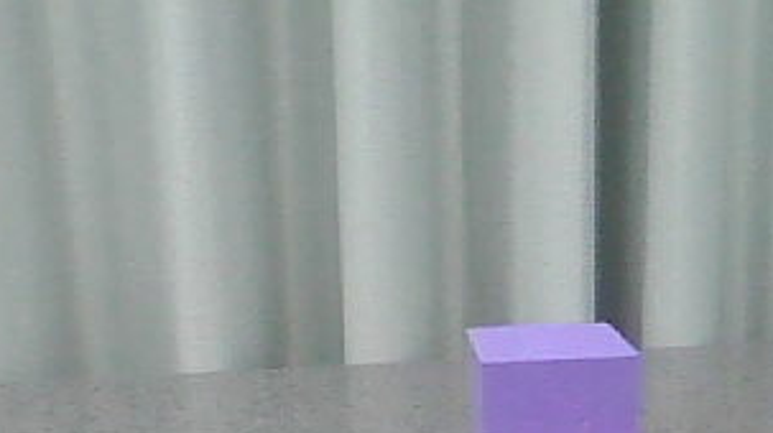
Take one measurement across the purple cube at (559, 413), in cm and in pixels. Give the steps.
True span ≈ 6.6 cm
Opposite edges: (474, 417), (644, 410)
Apparent span = √((644 − 474)² + (417 − 410)²) = 170 px
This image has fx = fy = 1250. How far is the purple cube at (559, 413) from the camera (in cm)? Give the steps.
Depth = focal length × true span / apparent span = 1250 × 6.6 / 170 = 48.5 cm
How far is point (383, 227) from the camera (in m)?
0.707
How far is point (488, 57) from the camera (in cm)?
70.5
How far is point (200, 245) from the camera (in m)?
0.706
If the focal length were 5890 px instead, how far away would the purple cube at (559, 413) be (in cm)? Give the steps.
Depth = focal length × true span / apparent span = 5890 × 6.6 / 170 = 228.7 cm
